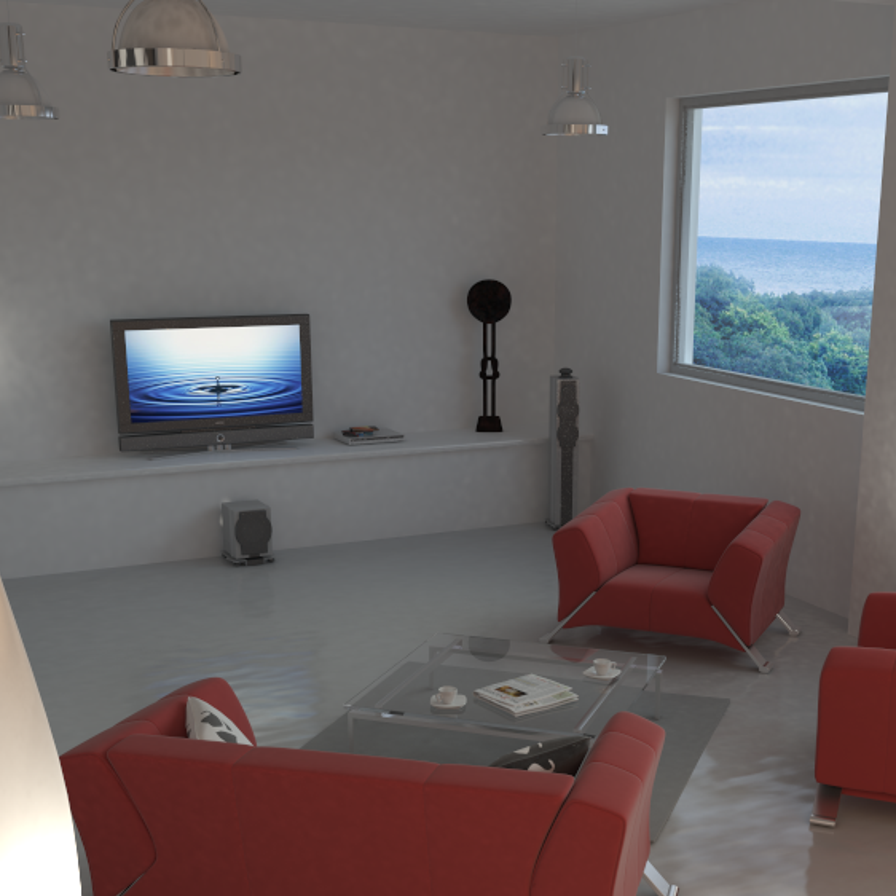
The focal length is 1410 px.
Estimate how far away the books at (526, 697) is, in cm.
609.1
